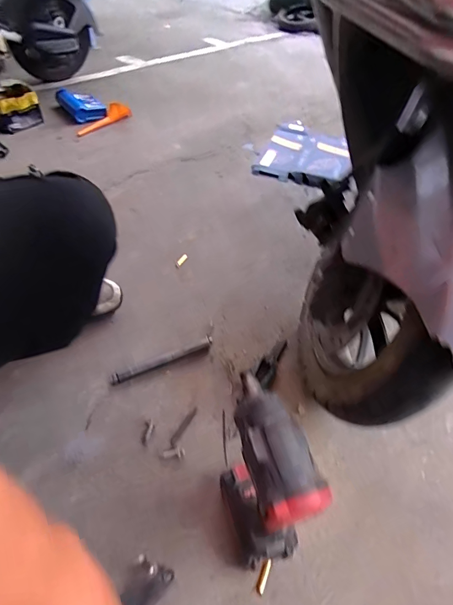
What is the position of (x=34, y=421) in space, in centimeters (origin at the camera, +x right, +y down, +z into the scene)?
(-30.2, 18.7, 58.8)

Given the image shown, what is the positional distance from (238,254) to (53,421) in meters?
0.54

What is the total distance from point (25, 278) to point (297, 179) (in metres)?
0.92

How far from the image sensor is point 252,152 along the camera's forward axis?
125.3 cm

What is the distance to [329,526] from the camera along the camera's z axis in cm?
51.8

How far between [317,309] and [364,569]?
34.1 centimetres

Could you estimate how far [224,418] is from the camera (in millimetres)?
626

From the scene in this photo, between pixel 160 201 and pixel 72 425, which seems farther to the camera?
pixel 160 201

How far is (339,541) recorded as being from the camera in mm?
503

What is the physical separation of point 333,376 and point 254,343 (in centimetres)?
20.5

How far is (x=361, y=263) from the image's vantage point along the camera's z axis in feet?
1.39

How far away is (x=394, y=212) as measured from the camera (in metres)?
0.42

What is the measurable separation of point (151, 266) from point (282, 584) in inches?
25.07

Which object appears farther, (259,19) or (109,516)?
(259,19)

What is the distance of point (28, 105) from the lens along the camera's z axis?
1.22 meters

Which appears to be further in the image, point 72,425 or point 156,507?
point 72,425

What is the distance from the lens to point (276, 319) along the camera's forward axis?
0.76m

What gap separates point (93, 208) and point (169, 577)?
44.5cm

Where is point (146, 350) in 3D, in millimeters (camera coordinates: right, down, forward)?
(-149, 89, 695)

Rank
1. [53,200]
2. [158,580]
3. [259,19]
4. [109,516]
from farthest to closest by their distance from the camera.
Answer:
1. [259,19]
2. [109,516]
3. [158,580]
4. [53,200]

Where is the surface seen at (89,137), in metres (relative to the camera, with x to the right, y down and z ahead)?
(-0.470, -0.564, 1.284)

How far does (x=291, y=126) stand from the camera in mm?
1332

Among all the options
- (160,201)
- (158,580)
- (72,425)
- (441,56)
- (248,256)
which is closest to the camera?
(441,56)
